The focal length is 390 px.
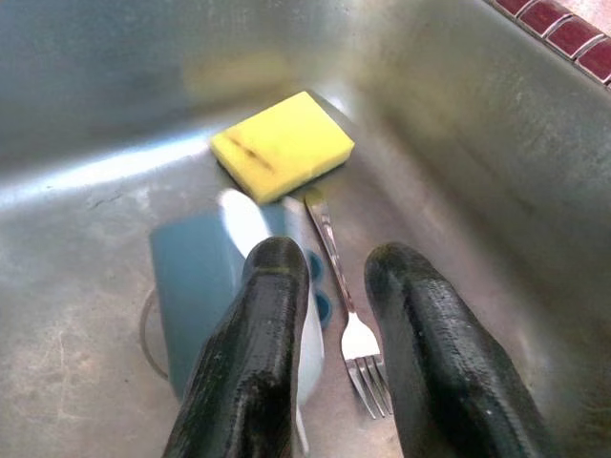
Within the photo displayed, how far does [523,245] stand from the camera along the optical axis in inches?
9.68

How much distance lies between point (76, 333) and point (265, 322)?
0.711 ft

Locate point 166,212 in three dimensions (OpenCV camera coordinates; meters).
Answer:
(-0.101, -0.011, 0.274)

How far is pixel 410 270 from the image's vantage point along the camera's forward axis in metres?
0.080

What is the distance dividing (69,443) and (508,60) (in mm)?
317

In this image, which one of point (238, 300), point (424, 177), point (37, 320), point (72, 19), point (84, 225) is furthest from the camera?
point (424, 177)

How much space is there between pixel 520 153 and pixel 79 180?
284 mm

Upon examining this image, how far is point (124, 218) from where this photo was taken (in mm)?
267

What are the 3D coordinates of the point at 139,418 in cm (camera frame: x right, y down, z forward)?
(-9.2, 10.4, 20.9)

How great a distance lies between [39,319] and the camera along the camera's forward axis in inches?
9.14

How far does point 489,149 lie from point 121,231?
251mm

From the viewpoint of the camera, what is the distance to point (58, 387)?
0.213m

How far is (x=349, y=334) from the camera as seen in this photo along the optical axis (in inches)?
9.58

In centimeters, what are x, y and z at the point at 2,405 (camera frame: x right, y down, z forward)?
(-16.5, 9.6, 20.7)

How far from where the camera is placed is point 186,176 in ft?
0.934

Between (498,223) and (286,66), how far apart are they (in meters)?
0.185

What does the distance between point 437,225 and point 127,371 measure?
22.7 centimetres

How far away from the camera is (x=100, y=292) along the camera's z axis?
0.244 metres

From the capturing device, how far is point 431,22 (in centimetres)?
24.7

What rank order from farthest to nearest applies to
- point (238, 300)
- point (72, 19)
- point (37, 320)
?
point (37, 320) → point (72, 19) → point (238, 300)

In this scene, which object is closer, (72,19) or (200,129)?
(72,19)

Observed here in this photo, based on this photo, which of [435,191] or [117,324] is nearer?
[117,324]

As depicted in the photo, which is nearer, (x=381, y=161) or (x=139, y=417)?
(x=139, y=417)
